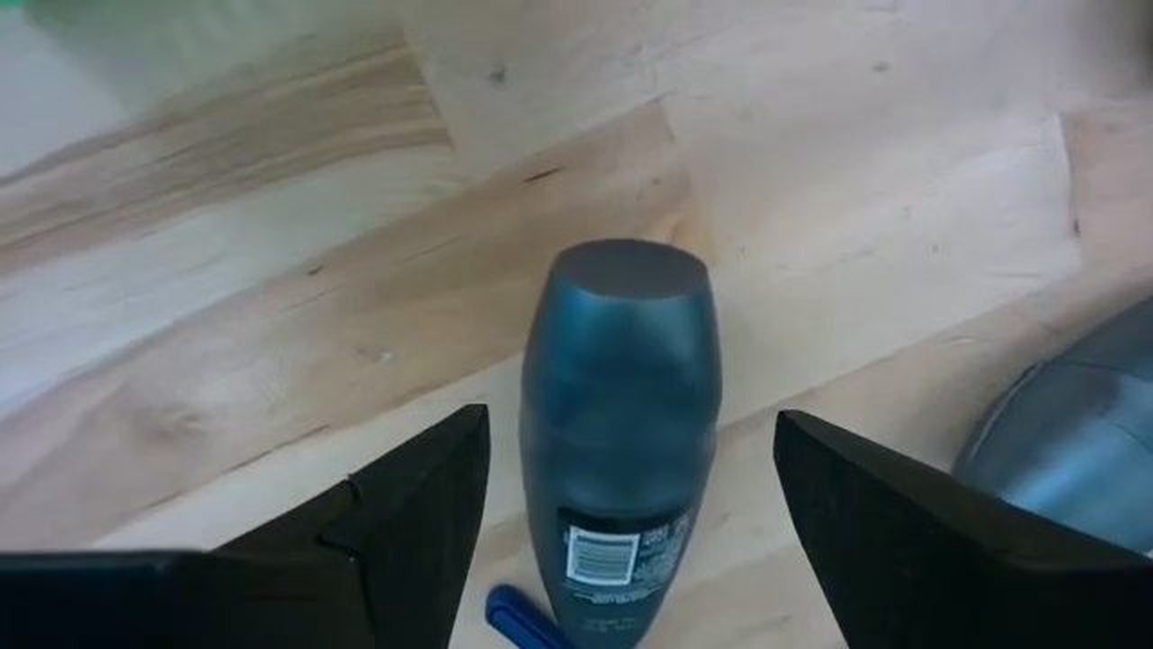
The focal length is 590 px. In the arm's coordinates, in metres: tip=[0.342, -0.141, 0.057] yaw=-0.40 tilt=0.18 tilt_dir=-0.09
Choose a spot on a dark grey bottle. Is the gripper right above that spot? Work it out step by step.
Dark grey bottle: at (622, 354)
Where the gripper would land: (629, 420)
Gap right in the picture ≈ -0.001 m
Gap up in the picture ≈ 0.014 m
Picture right, in the arm's axes = (cos(yaw), sin(yaw)) = (cos(-0.40), sin(-0.40)) = (0.921, -0.389)
Picture up, in the arm's axes = (-sin(yaw), cos(yaw)) = (0.389, 0.921)
Move = gap right · picture right + gap up · picture up = -0.001 · (0.921, -0.389) + 0.014 · (0.389, 0.921) = (0.005, 0.013) m
Target = tip + move = (0.342, -0.141) + (0.005, 0.013) = (0.347, -0.128) m
Length of the move = √(0.005² + 0.013²) = 0.014 m
Lined up (within 0.02 m)? 0.014 < 0.02, so yes
